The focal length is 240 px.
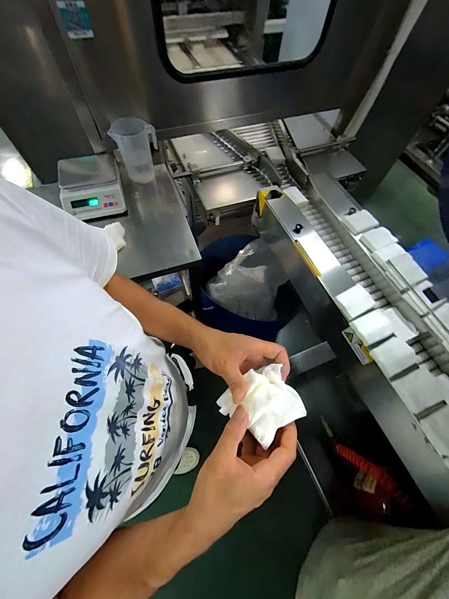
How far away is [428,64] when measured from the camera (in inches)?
31.17

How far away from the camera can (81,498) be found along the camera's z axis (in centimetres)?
20.3

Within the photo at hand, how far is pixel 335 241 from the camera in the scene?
0.864 m

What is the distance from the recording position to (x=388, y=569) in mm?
572

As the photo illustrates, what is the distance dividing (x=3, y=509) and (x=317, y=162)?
51.96 inches

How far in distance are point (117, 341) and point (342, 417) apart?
1376mm

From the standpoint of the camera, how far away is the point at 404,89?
86.0 cm

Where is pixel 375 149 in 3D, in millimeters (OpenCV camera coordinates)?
(717, -713, 1126)

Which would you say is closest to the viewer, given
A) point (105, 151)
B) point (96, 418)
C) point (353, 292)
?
point (96, 418)

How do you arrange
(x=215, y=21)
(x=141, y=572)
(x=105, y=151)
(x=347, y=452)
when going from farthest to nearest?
(x=215, y=21) → (x=347, y=452) → (x=105, y=151) → (x=141, y=572)

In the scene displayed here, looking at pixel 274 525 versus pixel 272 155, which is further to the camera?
pixel 274 525

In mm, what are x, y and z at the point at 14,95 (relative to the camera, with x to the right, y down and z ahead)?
(-1146, -1118, 1291)

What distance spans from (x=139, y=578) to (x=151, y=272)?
646mm

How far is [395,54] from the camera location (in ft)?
2.539

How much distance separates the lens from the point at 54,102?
142.2 centimetres

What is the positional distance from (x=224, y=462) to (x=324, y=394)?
4.123 feet

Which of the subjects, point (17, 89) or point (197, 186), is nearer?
point (197, 186)

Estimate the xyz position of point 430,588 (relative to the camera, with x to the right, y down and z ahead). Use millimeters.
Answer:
(437, 612, 504)

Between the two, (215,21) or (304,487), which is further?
(215,21)

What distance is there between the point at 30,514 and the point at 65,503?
0.027m

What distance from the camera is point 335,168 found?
1021 mm

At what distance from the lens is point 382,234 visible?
779 millimetres

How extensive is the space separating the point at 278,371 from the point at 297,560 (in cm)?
150.8
